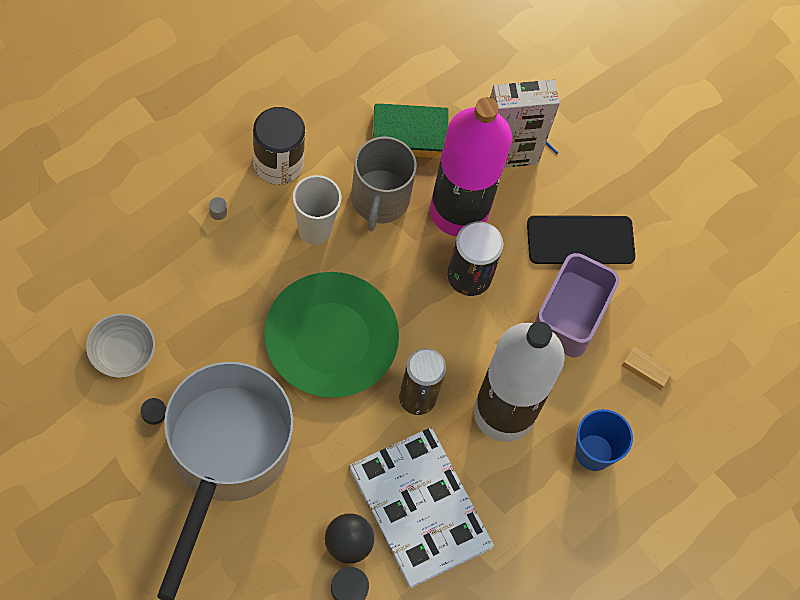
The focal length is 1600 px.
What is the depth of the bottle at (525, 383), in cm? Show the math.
Actual size ≈ 8.5 cm
Opposite edges: (489, 365), (548, 395)
Size in pixels = √((548 - 489)² + (395 - 365)²) = 66 px
Depth = focal length × actual size / size in pixels = 1600 × 8.5 / 66 = 206.1 cm
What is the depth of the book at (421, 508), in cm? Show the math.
Actual size ≈ 18.7 cm
Opposite edges: (390, 446), (452, 567)
Size in pixels = √((452 - 390)² + (567 - 446)²) = 136 px
Depth = focal length × actual size / size in pixels = 1600 × 18.7 / 136 = 220.0 cm
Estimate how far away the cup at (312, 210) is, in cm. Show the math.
Actual size ≈ 6.1 cm
Opposite edges: (295, 210), (337, 210)
Size in pixels = 337 - 295 = 42 px
Depth = focal length × actual size / size in pixels = 1600 × 6.1 / 42 = 232.4 cm
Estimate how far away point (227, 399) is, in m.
2.226
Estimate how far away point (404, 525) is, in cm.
216.6
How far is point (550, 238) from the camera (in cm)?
235.6
